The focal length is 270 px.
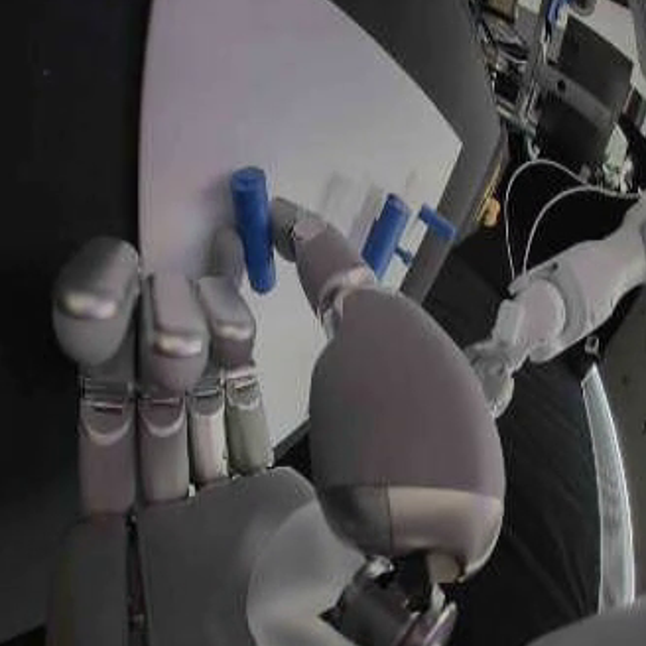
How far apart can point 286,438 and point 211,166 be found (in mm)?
377

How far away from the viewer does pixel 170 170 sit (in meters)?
0.079

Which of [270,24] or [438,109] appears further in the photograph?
[438,109]

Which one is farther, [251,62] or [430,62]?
[430,62]

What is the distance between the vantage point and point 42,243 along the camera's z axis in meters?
0.053

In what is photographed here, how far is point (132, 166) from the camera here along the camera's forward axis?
0.069 metres

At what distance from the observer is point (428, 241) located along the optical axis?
1.456ft

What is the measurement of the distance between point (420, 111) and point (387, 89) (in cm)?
6.4

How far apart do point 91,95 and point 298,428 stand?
42.2cm

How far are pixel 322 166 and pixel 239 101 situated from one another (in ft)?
0.209

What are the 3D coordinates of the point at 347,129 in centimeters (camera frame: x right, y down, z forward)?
(1.7, -9.0, 13.9)

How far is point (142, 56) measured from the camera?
52 mm

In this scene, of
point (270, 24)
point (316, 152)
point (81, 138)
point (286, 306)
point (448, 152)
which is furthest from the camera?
point (448, 152)

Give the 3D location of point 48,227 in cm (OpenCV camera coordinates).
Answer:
(-8.9, -2.6, 5.3)

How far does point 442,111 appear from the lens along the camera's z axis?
224 millimetres

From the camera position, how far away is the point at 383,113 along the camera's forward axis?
15.6 centimetres

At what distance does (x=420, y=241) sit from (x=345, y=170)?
0.900 feet

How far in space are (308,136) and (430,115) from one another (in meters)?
0.157

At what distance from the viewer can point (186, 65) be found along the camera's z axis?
63 mm

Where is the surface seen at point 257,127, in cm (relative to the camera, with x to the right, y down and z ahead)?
(-2.6, -6.7, 9.7)

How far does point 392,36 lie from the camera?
127mm

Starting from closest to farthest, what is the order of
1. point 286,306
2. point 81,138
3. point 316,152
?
point 81,138, point 316,152, point 286,306

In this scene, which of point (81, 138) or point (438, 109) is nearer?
point (81, 138)
